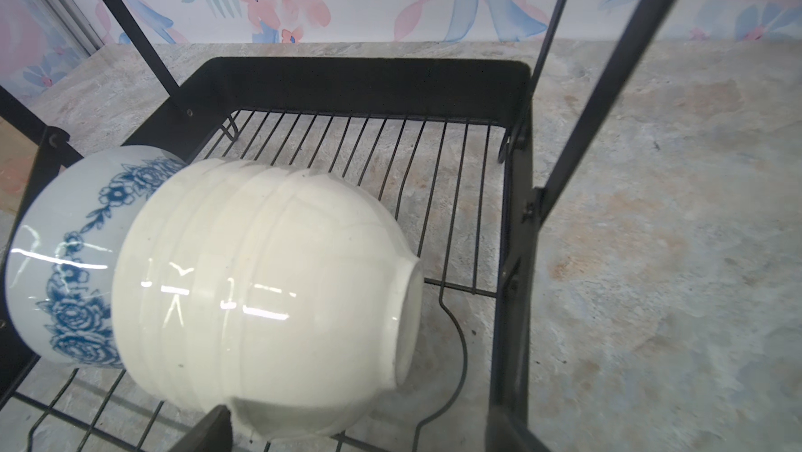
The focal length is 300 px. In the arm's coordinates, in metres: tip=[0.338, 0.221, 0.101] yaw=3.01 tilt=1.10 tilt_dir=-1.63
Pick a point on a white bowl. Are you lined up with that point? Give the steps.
White bowl: at (69, 236)
Spot straight below the gripper: (355, 422)
Offset right in the image: about -0.108 m
Offset up in the image: about 0.060 m
Image right, in the arm's axes = (cos(yaw), sin(yaw)) = (cos(3.01), sin(3.01)) = (-0.991, 0.131)
Image up, in the arm's axes = (-sin(yaw), cos(yaw)) = (-0.131, -0.991)
Move = offset right * image right + offset up * image up = -0.108 * (-0.991, 0.131) + 0.060 * (-0.131, -0.991) = (0.099, -0.074) m
New position = tip + move = (0.338, 0.221) + (0.099, -0.074) = (0.437, 0.147) m
Length of the move = sqrt(0.099^2 + (-0.074)^2) = 0.124 m
Lined up (within 0.02 m)? 0.124 >= 0.02, so no
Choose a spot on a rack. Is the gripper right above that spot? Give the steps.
Rack: at (315, 112)
Spot straight below the gripper: (355, 422)
Offset right in the image: about -0.048 m
Offset up in the image: about 0.267 m
Image right, in the arm's axes = (cos(yaw), sin(yaw)) = (cos(3.01), sin(3.01)) = (-0.991, 0.131)
Image up, in the arm's axes = (-sin(yaw), cos(yaw)) = (-0.131, -0.991)
Move = offset right * image right + offset up * image up = -0.048 * (-0.991, 0.131) + 0.267 * (-0.131, -0.991) = (0.013, -0.271) m
New position = tip + move = (0.338, 0.221) + (0.013, -0.271) = (0.351, -0.050) m
Length of the move = sqrt(0.013^2 + (-0.271)^2) = 0.271 m
Lined up (within 0.02 m)? 0.271 >= 0.02, so no
